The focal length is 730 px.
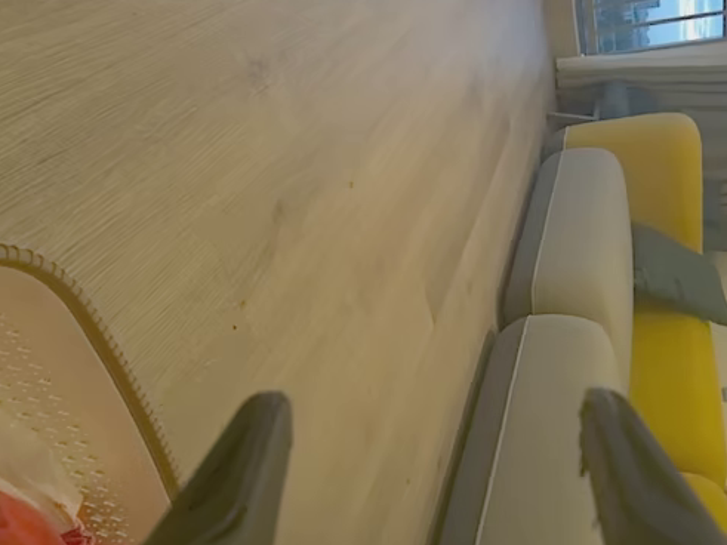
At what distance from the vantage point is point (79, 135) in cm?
68.5

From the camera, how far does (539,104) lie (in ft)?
11.03

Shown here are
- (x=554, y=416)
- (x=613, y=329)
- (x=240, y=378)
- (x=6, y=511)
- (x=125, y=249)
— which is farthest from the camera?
(x=613, y=329)

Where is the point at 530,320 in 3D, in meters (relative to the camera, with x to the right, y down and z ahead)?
(0.469, 0.135, 2.006)

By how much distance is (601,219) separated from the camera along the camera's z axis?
96.61 inches

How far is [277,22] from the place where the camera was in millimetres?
1050

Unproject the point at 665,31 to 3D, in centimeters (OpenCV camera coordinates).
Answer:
(171.5, -138.3, 403.8)

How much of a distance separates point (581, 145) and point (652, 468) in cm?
329.1

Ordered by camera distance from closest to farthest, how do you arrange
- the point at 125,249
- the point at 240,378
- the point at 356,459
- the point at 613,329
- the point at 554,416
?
the point at 125,249, the point at 240,378, the point at 356,459, the point at 554,416, the point at 613,329

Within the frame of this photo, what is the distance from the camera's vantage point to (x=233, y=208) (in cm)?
90.0

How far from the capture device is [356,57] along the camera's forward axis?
1.30 metres

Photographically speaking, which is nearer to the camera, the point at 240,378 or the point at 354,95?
the point at 240,378

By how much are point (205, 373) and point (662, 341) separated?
2323 millimetres

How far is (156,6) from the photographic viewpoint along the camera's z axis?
0.80 m

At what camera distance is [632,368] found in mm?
2593

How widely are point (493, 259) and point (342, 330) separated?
114.3 centimetres

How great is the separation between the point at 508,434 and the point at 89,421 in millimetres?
1255

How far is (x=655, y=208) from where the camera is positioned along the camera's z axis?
3.15 m

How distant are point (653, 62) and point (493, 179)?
2037mm

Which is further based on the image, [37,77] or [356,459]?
[356,459]

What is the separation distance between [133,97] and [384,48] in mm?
778

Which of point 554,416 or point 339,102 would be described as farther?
point 554,416

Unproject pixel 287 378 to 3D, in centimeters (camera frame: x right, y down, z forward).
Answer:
(-10.2, 14.2, 98.2)
